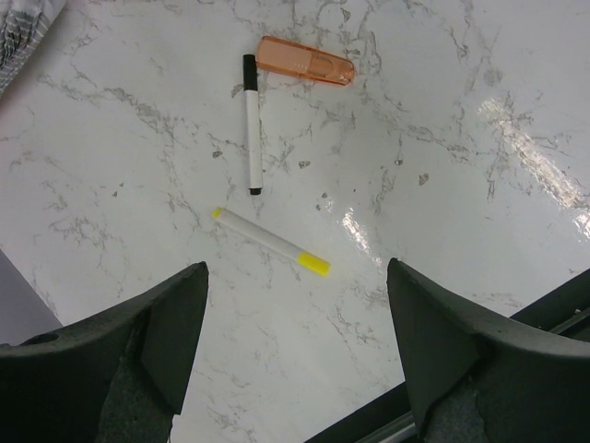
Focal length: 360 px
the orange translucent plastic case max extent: 3.3 inches
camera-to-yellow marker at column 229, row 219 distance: 13.5 inches
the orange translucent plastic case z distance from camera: 11.9 inches
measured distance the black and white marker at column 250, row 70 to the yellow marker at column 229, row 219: 5.3 inches
